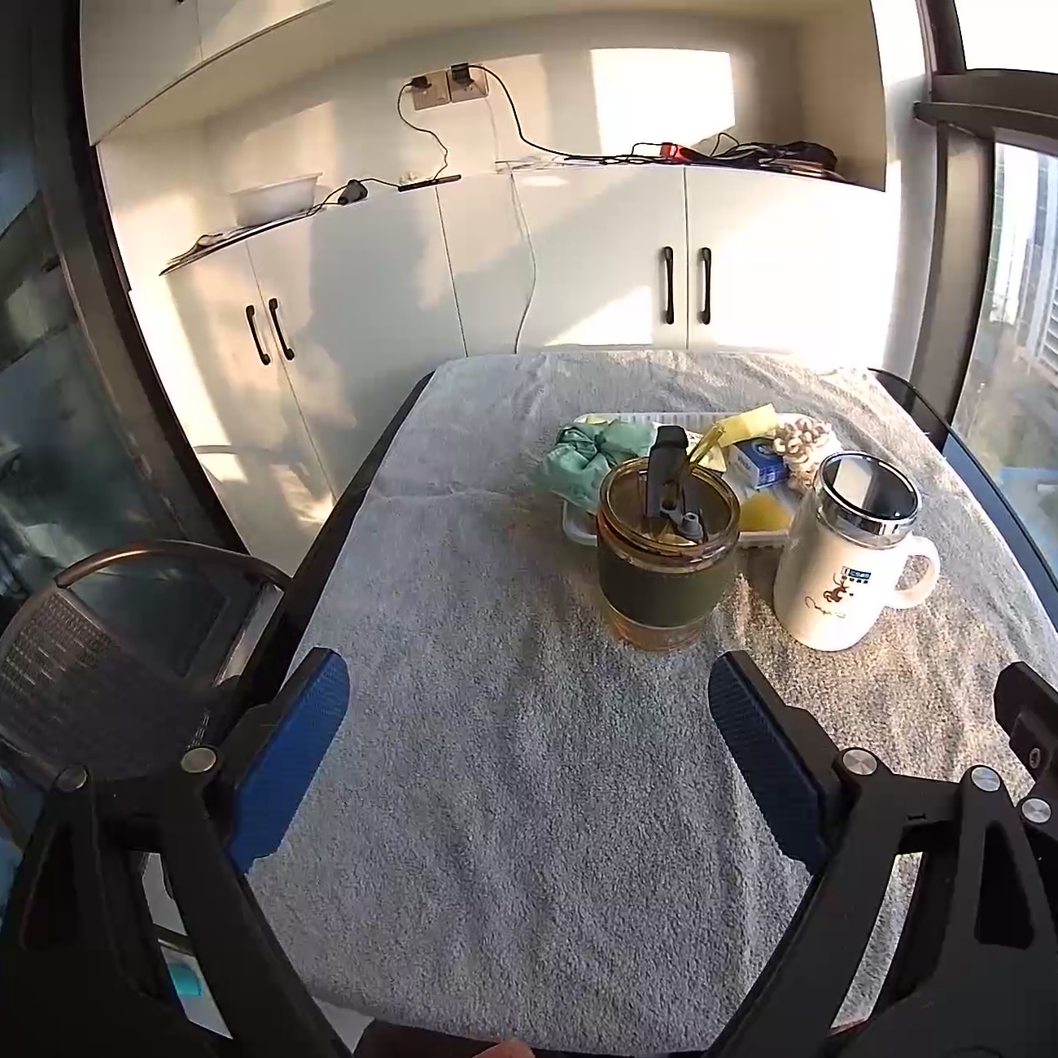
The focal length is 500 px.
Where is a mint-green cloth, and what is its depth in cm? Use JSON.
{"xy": [586, 449], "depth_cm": 40.3}
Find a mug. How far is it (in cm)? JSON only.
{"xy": [848, 545], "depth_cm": 25.8}
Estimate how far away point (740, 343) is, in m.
0.77
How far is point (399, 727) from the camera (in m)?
0.31
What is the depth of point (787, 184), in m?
0.57
